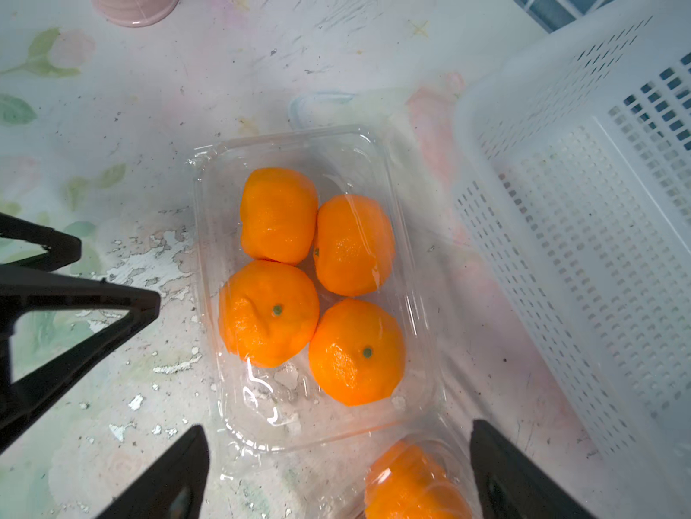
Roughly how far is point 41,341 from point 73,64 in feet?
0.843

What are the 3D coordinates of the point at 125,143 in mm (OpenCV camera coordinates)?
(-217, -106, 277)

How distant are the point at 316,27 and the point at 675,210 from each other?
44.0 centimetres

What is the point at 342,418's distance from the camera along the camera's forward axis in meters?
0.253

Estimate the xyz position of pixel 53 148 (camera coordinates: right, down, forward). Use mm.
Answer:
(-281, -100, 267)

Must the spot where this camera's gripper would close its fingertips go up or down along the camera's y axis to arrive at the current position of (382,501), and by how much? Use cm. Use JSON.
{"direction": "down", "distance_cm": 10.7}

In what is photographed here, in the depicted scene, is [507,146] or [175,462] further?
[507,146]

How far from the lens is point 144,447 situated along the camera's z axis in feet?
0.743

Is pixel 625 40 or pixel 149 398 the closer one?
pixel 149 398

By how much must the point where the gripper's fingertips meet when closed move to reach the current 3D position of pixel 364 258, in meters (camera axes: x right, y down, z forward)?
(0.018, -0.053, 0.131)

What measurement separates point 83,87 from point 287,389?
34.4cm

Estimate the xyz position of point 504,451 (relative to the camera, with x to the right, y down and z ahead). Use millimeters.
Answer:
(42, 48, 79)

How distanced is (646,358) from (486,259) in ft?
0.580

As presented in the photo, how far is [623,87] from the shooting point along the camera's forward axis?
1.070 ft

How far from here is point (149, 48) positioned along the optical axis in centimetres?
30.2

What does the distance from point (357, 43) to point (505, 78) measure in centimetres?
19.1

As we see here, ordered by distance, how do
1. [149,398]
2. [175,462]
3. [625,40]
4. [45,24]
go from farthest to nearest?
[45,24]
[625,40]
[149,398]
[175,462]

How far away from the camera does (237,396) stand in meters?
0.245

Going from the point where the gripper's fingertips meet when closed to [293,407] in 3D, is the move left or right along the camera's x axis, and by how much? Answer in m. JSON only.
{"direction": "left", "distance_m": 0.041}

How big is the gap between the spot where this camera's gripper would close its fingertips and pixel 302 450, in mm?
182

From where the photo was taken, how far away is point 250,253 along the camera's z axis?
218mm

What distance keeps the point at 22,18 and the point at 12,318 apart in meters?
0.390

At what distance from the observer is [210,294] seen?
258 millimetres

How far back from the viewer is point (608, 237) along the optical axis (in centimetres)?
32.4

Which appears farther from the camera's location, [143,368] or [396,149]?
[396,149]

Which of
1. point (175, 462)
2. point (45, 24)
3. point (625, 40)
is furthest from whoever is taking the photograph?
point (45, 24)

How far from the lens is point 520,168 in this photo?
0.330 meters
